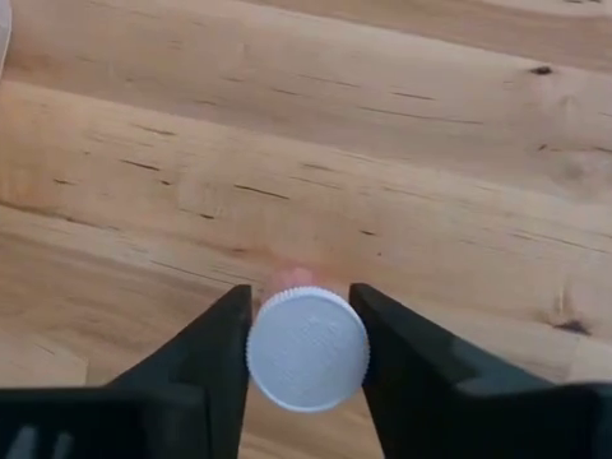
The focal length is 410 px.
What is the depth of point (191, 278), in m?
0.152
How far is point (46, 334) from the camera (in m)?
0.156
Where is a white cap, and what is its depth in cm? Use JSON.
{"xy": [306, 346], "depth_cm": 8.7}
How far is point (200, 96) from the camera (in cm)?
15.0
